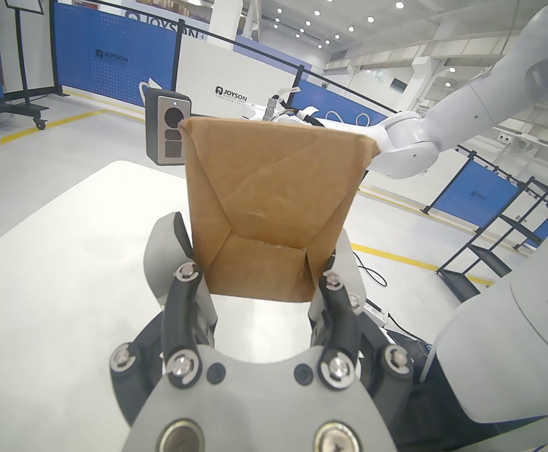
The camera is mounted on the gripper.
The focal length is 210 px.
How far is the surface at [338, 75] from where the picture was taken? 452.6 cm.
What's nearer the camera in this picture, the table seen at [64, 257] or the carton seen at [269, 193]? The carton.
The surface at [338, 75] and the carton seen at [269, 193]: distance? 593.7 cm.
